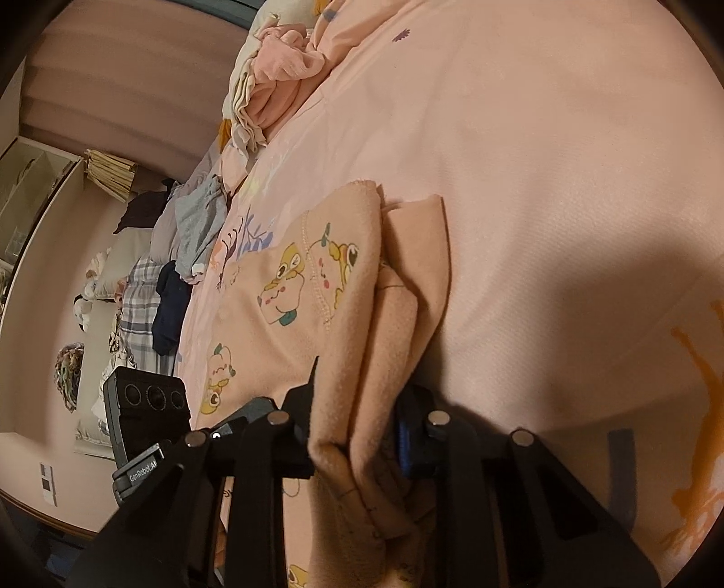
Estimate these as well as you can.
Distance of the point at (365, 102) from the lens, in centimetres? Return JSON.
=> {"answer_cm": 20.5}
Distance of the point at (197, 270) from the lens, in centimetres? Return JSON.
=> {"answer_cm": 60.9}
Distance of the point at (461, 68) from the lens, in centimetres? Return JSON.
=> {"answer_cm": 12.1}
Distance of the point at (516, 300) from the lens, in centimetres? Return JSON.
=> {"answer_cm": 7.8}
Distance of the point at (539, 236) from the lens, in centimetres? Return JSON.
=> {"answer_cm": 7.6}
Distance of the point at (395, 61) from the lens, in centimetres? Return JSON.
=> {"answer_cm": 19.0}
